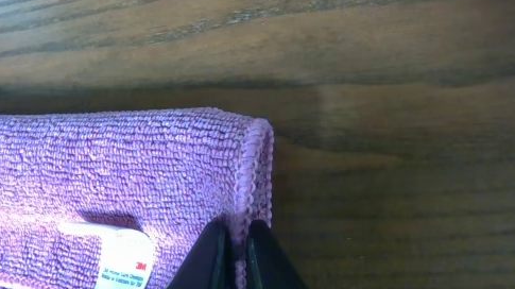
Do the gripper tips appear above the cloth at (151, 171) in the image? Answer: no
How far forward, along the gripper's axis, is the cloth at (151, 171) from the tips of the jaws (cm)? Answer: about 1.7 cm
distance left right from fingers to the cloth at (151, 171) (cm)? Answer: left: 2.4 cm
